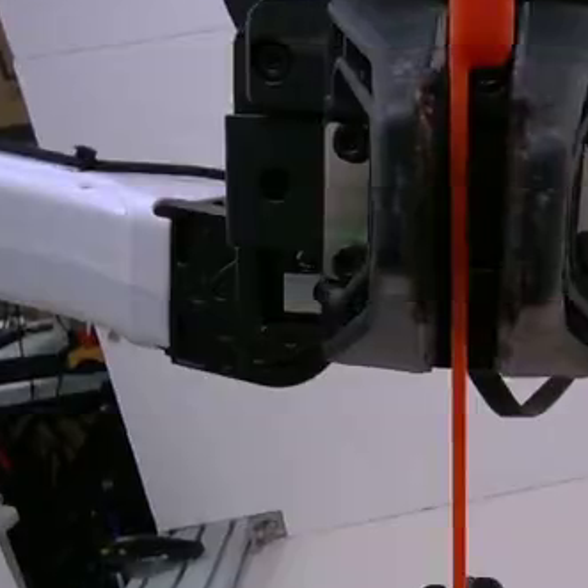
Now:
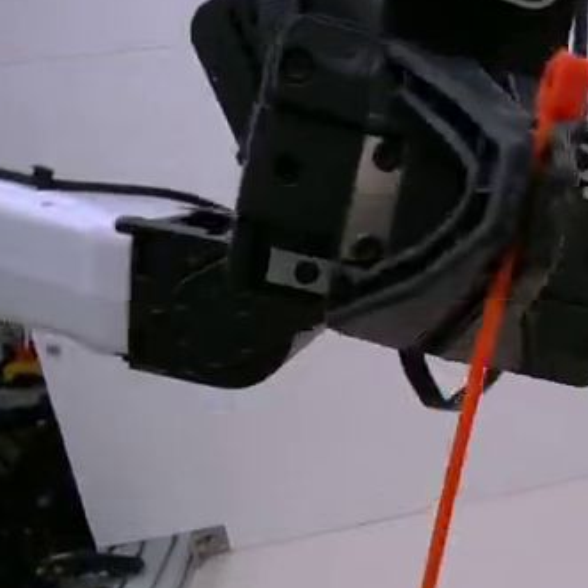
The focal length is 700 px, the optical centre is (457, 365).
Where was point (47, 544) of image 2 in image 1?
[111, 527]
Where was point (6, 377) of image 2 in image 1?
[70, 363]
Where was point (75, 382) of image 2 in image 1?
[134, 368]
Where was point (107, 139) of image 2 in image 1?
[163, 126]
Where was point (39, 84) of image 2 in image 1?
[97, 72]
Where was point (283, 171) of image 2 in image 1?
moved
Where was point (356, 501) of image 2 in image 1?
[411, 489]
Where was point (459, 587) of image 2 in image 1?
[517, 577]
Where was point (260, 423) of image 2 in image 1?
[315, 410]
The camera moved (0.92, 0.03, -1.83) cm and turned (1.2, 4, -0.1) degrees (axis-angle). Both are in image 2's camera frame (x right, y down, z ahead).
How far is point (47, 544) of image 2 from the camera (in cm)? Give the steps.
Same point in image 1: (111, 527)
Lens distortion: small
Corrected for the turn = (111, 527) rotated by (-1.2, -4, 0.1) degrees = (46, 548)
Shift in y = 548 - 544 = 4 px, too small to triangulate
Depth by eye ≈ 165.9 cm
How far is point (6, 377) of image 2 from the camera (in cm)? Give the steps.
Same point in image 1: (70, 363)
Lens distortion: too large to triangulate
Depth by eye ≈ 158.1 cm
